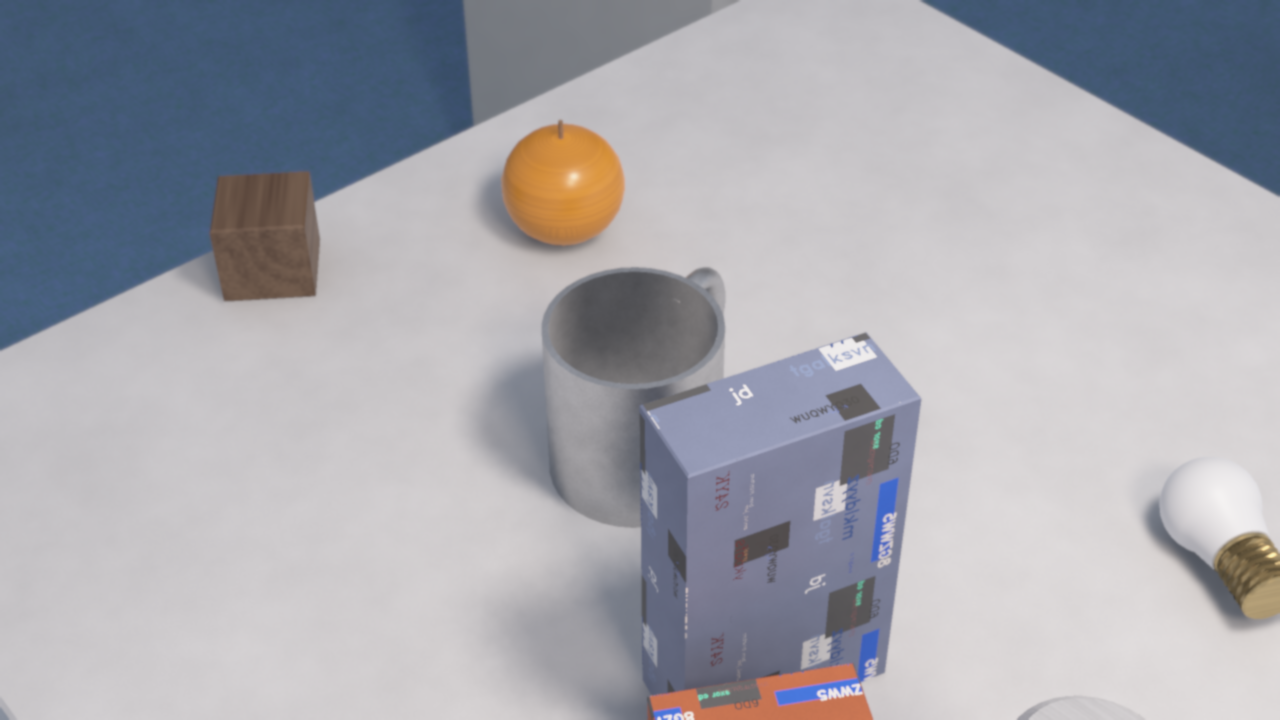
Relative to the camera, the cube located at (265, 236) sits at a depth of 88 centimetres.
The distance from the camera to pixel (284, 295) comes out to 91 centimetres.
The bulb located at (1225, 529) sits 75 centimetres from the camera.
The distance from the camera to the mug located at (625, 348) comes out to 82 centimetres.
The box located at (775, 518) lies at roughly 64 centimetres from the camera.
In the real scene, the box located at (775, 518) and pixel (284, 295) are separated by 36 centimetres, point to point.
